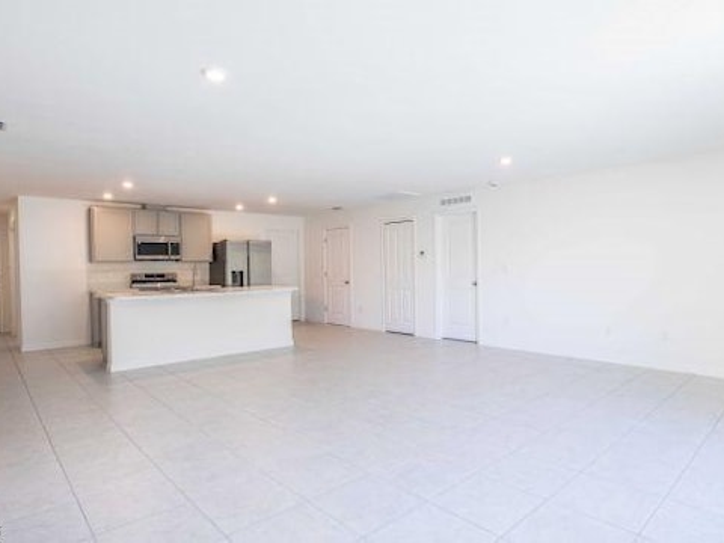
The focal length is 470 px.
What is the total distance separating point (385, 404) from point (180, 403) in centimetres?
180

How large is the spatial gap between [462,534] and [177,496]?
150cm

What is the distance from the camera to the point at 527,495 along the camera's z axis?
2.41 metres

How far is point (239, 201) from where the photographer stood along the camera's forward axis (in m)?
7.76

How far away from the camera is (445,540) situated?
2.05 metres

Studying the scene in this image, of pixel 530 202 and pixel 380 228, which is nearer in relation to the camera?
pixel 530 202

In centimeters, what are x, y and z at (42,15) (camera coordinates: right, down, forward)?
(-136, -109, 209)

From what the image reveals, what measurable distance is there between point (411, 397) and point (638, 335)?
2.89 m

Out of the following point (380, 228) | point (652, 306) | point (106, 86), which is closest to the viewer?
point (106, 86)

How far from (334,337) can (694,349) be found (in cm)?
503

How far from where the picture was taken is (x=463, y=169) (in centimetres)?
534

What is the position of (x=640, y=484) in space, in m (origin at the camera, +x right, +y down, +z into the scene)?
(1.53, 1.17, 2.47)

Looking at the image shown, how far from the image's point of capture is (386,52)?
7.86 ft

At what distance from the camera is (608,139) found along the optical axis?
403cm

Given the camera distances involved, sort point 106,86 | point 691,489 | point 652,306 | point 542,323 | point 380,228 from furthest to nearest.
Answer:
point 380,228
point 542,323
point 652,306
point 106,86
point 691,489

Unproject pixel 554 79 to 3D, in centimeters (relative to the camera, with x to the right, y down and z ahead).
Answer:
(115, -115, 272)

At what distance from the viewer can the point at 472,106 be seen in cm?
319

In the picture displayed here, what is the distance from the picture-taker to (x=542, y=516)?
221 cm

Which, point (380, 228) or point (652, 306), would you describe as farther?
point (380, 228)

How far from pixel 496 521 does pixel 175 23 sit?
2.73 meters

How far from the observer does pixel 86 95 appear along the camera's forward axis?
3.02m

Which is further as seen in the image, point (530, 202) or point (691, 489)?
point (530, 202)

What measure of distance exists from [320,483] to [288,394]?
1.82 metres
